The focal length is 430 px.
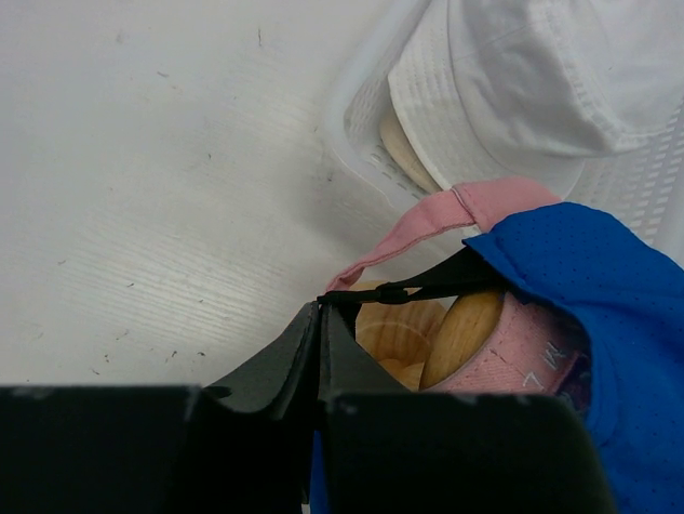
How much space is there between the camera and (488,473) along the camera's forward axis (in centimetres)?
2.9

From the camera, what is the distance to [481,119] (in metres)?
0.305

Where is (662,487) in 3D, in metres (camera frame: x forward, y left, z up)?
(0.101, -0.077, -0.055)

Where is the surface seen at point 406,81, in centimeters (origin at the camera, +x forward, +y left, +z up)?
(31.8, -4.8, 13.0)

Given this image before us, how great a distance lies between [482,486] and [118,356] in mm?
303

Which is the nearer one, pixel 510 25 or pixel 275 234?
pixel 510 25

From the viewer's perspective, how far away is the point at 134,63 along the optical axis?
12.72 inches

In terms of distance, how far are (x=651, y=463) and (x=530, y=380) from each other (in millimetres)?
32

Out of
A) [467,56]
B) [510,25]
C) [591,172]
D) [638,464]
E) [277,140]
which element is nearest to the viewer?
[638,464]

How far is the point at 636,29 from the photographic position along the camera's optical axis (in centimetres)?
27.5

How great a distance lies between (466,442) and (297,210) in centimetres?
31.4

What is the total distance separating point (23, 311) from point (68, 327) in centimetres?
2.9

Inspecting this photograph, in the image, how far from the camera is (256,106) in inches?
13.56

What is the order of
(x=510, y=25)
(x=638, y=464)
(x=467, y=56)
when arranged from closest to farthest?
(x=638, y=464) → (x=510, y=25) → (x=467, y=56)

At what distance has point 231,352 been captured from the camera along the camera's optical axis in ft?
0.992

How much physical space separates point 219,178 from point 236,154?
0.024 meters

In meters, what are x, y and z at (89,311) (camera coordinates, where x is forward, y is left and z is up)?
(0.282, 0.170, -0.036)

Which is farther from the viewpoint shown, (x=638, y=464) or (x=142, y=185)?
(x=142, y=185)

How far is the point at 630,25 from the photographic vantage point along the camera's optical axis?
0.274 metres

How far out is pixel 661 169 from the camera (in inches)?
13.86

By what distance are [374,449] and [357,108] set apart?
277mm

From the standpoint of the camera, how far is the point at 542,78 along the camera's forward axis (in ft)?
0.852

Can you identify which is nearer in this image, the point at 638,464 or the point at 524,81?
the point at 638,464
